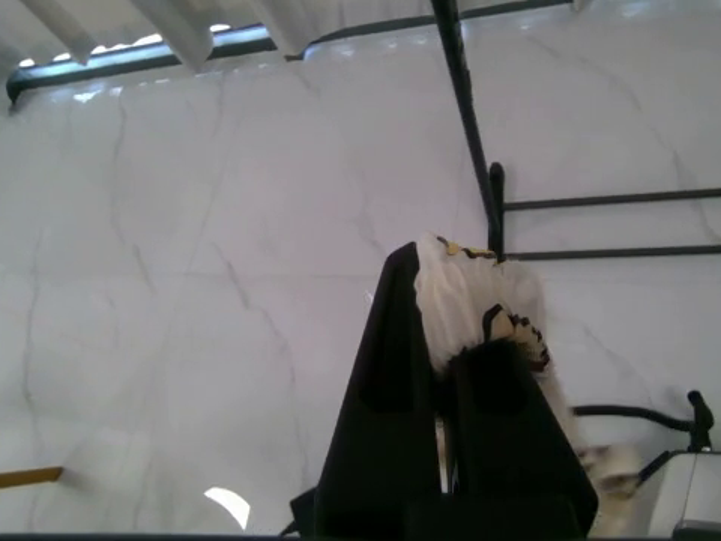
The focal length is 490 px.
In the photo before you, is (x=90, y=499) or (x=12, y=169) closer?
(x=90, y=499)

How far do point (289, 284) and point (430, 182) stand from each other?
481mm

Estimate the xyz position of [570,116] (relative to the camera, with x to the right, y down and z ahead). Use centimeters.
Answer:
(56.6, -41.4, 127.8)

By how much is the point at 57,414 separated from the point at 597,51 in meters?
1.854

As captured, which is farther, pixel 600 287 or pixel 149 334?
pixel 149 334

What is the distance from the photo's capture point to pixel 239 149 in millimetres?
1651

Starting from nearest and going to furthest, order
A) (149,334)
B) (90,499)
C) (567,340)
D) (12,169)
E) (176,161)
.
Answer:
(567,340) → (90,499) → (149,334) → (176,161) → (12,169)

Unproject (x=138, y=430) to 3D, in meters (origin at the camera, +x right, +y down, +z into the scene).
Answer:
(-0.585, 0.426, 1.311)

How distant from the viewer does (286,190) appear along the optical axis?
1.505 metres

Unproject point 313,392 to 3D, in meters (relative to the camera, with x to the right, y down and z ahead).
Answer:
(-0.112, 0.299, 1.190)

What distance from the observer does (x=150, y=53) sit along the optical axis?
1.963 meters

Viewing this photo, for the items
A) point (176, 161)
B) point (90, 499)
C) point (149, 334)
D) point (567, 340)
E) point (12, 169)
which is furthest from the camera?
point (12, 169)

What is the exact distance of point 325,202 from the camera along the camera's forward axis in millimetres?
1433

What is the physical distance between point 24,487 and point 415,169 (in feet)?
4.556

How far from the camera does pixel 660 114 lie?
1.192 m

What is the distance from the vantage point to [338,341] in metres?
1.224

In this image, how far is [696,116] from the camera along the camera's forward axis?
115.5 centimetres

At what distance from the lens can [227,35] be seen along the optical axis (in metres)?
1.836

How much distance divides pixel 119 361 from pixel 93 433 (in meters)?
0.202

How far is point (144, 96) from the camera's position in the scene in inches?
77.16

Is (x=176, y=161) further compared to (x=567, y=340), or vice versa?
(x=176, y=161)

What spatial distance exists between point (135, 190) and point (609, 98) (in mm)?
1535

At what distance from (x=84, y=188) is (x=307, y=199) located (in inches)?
37.13
